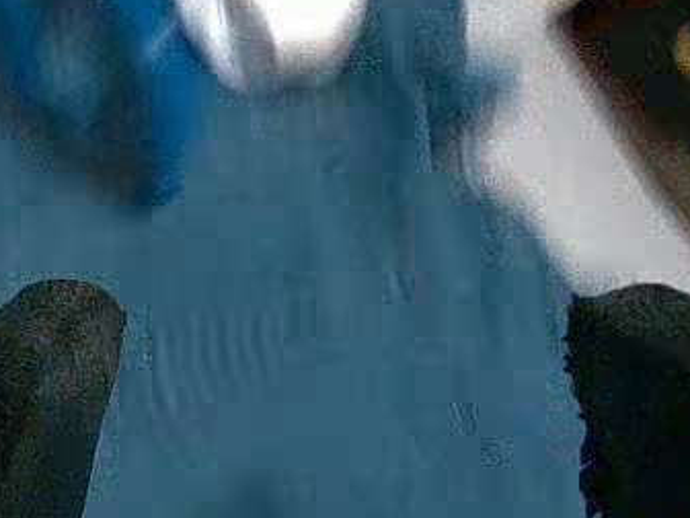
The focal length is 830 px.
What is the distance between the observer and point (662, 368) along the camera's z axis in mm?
84

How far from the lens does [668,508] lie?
0.083 m

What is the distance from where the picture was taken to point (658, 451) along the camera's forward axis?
0.085 meters

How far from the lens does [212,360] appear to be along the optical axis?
253 mm

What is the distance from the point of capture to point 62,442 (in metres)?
0.083

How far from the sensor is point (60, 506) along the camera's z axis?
0.084 meters

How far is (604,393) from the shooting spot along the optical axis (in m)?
0.098

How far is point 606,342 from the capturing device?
0.318 feet
